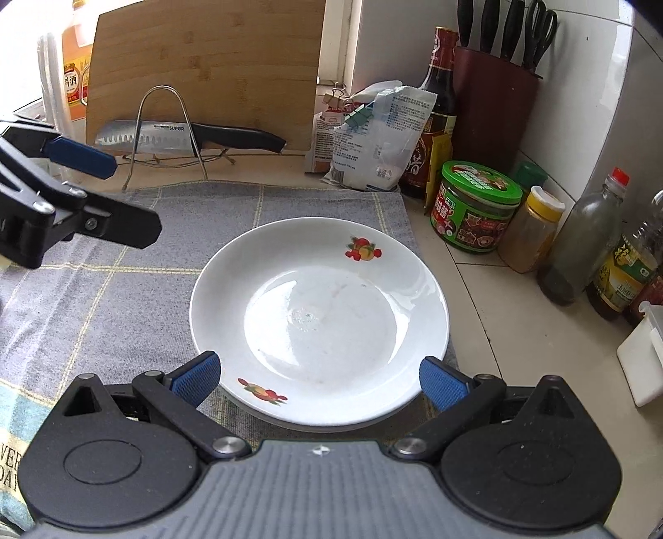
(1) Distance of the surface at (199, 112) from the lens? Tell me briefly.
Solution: About 34.3 centimeters.
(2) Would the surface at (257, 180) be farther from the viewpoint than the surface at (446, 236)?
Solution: yes
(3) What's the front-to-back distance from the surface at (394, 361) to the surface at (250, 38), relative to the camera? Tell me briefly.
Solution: Depth difference is 9.4 centimeters.
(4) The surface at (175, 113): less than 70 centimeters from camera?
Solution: yes
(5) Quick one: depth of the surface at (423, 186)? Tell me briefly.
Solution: The surface at (423, 186) sits about 39.8 centimeters away.
